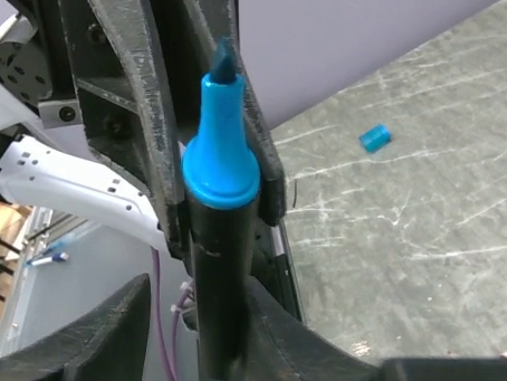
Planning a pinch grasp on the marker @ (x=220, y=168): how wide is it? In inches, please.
Maybe 0.6 in.

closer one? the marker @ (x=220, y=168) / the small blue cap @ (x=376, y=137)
Going with the marker.

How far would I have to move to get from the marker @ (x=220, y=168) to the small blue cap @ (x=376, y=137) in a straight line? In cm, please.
Looks like 48.5 cm.

